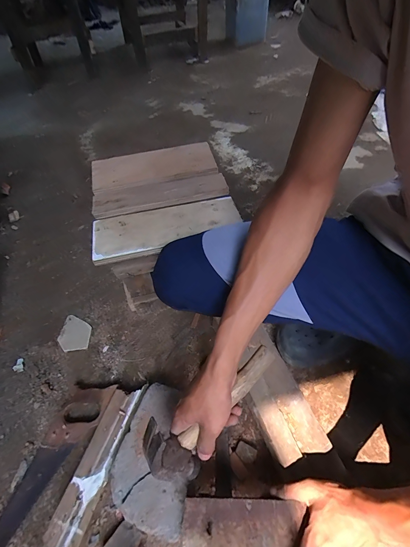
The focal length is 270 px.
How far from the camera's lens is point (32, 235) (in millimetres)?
846

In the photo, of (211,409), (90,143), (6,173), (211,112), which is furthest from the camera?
(211,112)

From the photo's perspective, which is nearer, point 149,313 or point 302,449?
point 302,449

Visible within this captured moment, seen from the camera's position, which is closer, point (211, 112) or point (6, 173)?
point (6, 173)

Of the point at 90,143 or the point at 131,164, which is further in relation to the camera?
the point at 90,143

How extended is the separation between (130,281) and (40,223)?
0.523 meters

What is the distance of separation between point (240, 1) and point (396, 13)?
2.645 metres

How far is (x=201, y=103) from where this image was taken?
4.852 feet

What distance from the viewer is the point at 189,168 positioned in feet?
1.996

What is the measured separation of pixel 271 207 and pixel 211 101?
1482 millimetres

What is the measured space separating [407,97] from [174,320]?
575 millimetres

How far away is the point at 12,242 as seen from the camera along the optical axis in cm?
83.5

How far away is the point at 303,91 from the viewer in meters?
1.440

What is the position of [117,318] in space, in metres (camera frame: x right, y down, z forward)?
(-0.223, 0.114, 0.693)

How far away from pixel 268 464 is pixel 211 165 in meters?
0.616

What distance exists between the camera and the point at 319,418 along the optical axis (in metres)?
0.539

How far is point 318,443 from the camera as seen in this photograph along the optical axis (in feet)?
1.562

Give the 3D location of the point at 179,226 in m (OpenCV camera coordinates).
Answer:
(-0.048, -0.088, 0.507)

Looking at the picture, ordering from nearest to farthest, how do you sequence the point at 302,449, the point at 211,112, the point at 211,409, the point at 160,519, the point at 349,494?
the point at 211,409 < the point at 349,494 < the point at 160,519 < the point at 302,449 < the point at 211,112

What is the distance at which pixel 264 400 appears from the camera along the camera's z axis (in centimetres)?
50.3

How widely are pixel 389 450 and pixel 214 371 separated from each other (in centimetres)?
42.3

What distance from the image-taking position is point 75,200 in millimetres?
935

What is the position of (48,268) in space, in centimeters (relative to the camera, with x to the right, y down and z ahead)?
(-44.9, -1.6, 78.3)
